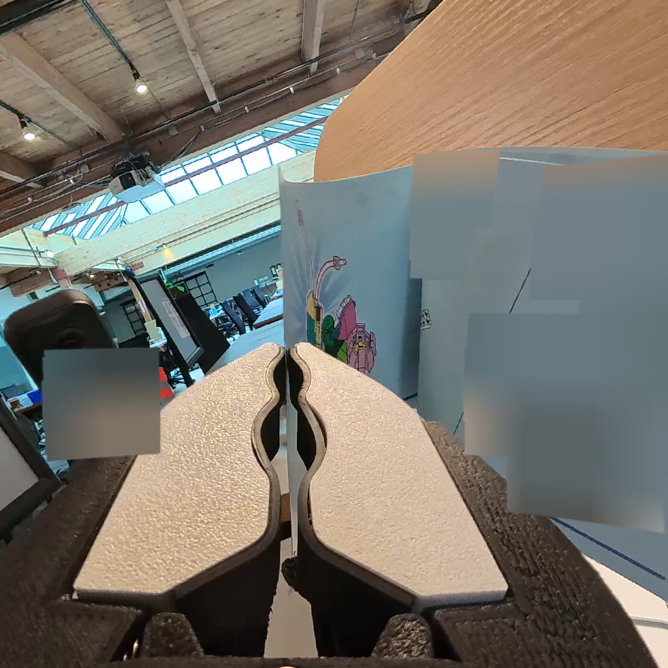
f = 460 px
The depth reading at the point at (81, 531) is 2.5 inches.
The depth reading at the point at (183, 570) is 2.4 inches.
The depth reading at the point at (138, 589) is 2.3 inches.
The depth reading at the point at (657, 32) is 7.7 inches.
